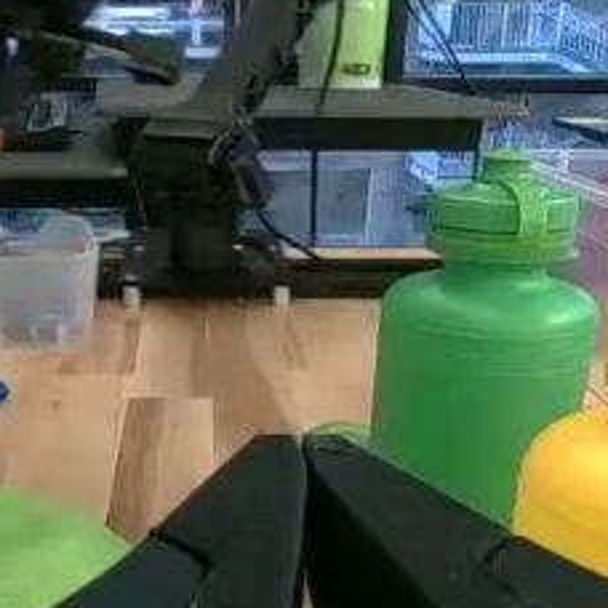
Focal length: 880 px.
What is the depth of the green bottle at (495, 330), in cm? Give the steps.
Physical span ~ 7.1 cm
Endpoints: (397, 283), (587, 375)
Span in the image = sqrt((587 - 397)**2 + (375 - 283)**2) = 211 px
Distance = focal length * physical span / span in the image = 880 * 7.1 / 211 = 29.6 cm
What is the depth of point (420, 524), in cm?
7.6
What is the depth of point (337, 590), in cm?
8.4
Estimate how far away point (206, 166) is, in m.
0.660
